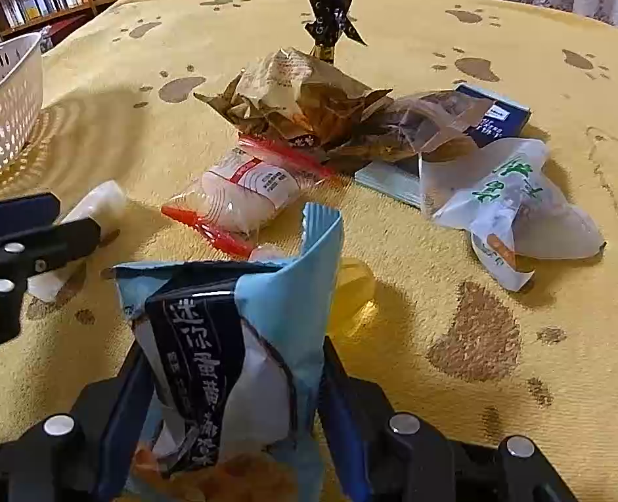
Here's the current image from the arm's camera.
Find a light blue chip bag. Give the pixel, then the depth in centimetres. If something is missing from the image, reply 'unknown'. (229, 389), 9.1 cm
